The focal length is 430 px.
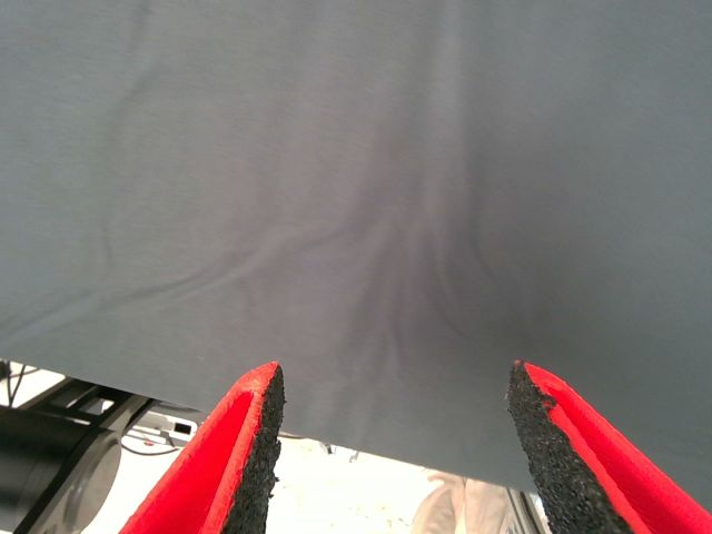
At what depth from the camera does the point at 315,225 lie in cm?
22.4

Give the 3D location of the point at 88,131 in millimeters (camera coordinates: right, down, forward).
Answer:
(-131, -70, 206)

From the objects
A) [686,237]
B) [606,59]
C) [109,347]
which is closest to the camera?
[606,59]

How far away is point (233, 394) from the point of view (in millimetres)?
81

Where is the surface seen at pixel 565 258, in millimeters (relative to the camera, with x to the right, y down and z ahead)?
(111, -9, 229)

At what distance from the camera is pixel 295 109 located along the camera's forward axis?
202mm

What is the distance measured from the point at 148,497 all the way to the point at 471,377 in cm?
22.1

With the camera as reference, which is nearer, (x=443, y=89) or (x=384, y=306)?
(x=443, y=89)

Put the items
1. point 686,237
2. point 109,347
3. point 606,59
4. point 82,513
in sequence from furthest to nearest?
point 82,513
point 109,347
point 686,237
point 606,59

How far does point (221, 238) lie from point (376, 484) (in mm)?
1503

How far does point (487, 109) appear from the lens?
0.662ft

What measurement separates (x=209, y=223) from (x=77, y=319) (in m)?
0.10

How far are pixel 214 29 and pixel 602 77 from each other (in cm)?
17.8

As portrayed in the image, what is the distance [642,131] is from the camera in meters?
0.20

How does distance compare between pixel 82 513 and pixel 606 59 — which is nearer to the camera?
pixel 606 59

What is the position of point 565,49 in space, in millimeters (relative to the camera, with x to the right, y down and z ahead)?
(94, -102, 192)

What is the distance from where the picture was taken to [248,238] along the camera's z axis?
22.6 cm

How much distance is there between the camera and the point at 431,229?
224 millimetres

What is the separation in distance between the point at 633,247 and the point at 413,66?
0.15 meters

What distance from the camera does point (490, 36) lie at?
0.624 ft

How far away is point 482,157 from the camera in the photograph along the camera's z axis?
0.688 feet

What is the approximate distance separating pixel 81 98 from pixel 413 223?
0.17 m
